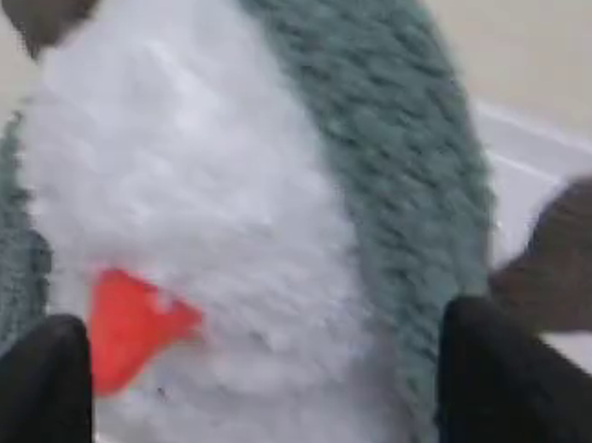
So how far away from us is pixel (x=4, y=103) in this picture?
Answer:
16.7 in
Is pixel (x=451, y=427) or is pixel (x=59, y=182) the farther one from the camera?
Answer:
Pixel (x=59, y=182)
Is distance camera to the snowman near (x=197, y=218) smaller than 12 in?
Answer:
Yes
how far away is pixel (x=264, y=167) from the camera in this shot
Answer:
7.1 in
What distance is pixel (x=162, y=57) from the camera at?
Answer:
7.5 in
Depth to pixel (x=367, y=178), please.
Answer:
7.2 in
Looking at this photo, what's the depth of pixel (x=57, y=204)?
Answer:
8.0 in
